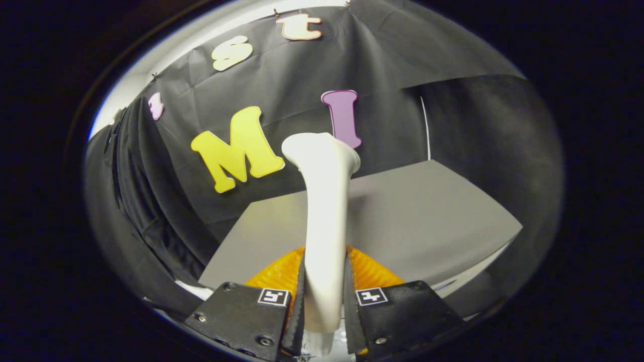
If I drew a straight line from pixel x=367, y=189 to pixel x=242, y=131, how long would it be?
a. 20.7 inches
b. 13.5 inches
a. 20.7 inches
Find the distance between pixel x=413, y=219 and the camera.
a. 17.8 inches
b. 11.8 inches
c. 7.9 inches
d. 5.2 inches
c. 7.9 inches
how far away is pixel x=367, y=189 from the camera in this shot
a. 24.0 inches
b. 12.7 inches
b. 12.7 inches
Where along the depth axis is pixel x=208, y=200, counting from the camera?
a. 14.9 inches
b. 25.2 inches
c. 42.4 inches
b. 25.2 inches
Judge whether pixel x=256, y=114 lies more than 8.5 inches away from the camera.
a. No
b. Yes
b. Yes
Estimate the distance from the camera to pixel x=231, y=167.
a. 23.2 inches
b. 6.9 inches
c. 12.6 inches
a. 23.2 inches
From where this photo was taken, how far away is pixel x=242, y=131?
a. 34.9 inches
b. 21.2 inches
b. 21.2 inches
